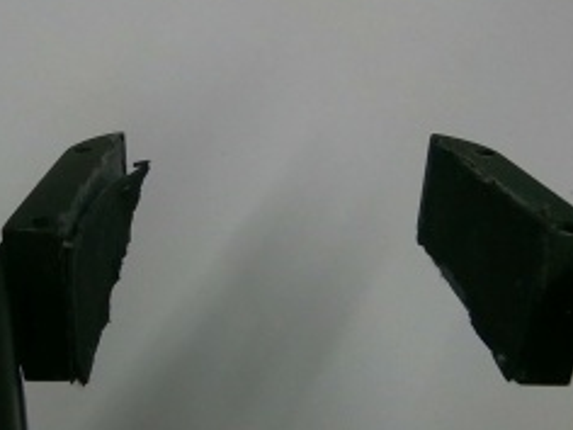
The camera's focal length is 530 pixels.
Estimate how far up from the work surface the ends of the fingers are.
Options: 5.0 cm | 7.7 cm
7.7 cm
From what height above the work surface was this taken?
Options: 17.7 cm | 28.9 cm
17.7 cm
